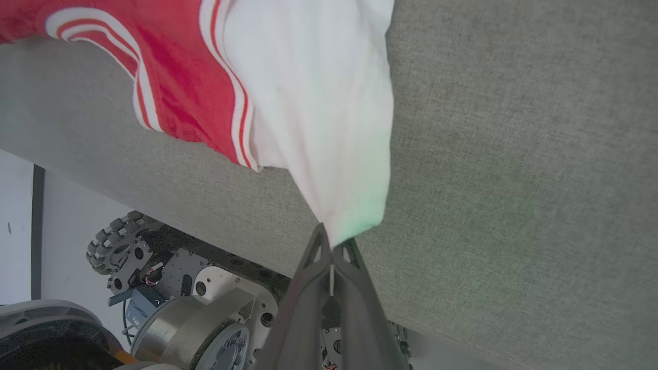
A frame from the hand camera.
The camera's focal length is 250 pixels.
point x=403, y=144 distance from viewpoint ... 5 inches
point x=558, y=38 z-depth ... 4 inches
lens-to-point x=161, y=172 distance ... 8 inches
